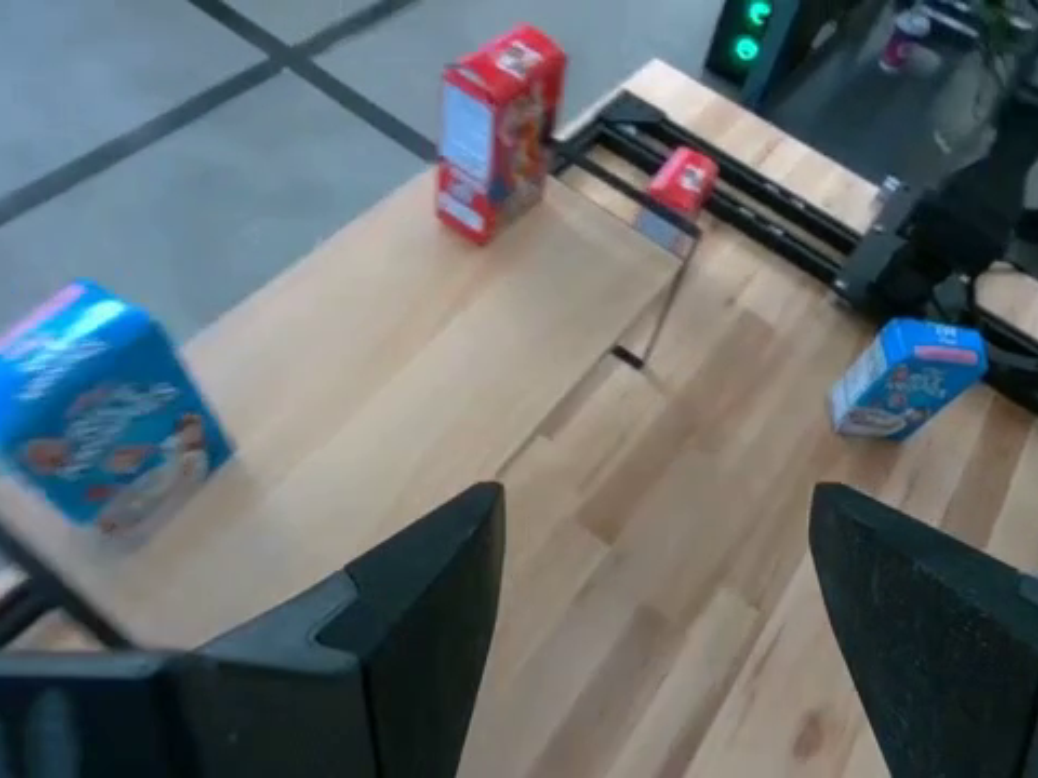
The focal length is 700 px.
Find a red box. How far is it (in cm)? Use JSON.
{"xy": [504, 83], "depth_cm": 40.1}
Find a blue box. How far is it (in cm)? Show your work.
Location: (924, 359)
Edges: (836, 430), (961, 329)
Apparent span = sqrt((961 - 836)**2 + (430 - 329)**2) = 161 px
Real span ~ 13.8 cm
Distance from the camera = focal length * real span / apparent span = 700 * 13.8 / 161 = 60.0 cm
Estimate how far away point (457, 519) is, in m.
0.090
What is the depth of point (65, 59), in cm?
190.4
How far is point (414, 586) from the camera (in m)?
0.071
